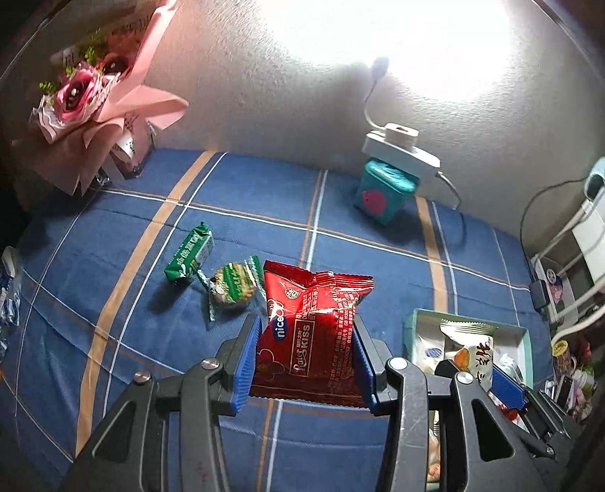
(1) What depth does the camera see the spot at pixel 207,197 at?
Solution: 34.4 cm
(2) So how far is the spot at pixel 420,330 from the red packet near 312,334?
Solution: 22.7 cm
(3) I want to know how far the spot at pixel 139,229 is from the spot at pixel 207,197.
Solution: 12.1 cm
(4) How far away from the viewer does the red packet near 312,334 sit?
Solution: 10.4 cm
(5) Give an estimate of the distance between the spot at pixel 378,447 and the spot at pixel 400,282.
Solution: 22.1 cm
